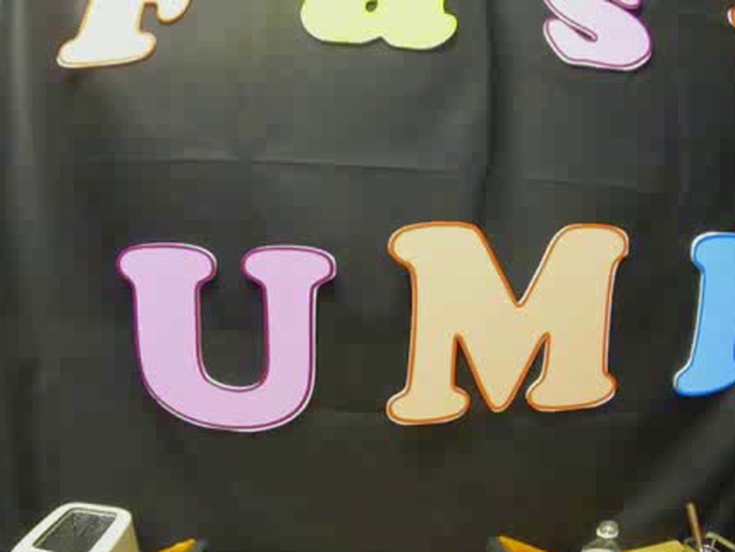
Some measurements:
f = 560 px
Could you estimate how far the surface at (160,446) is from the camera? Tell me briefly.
0.714 metres or so.
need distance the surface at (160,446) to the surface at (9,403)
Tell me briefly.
Around 0.262 metres.
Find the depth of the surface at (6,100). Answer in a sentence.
It's about 0.727 metres away.
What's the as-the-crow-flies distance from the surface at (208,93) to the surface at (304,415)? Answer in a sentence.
My estimate is 0.531 metres.
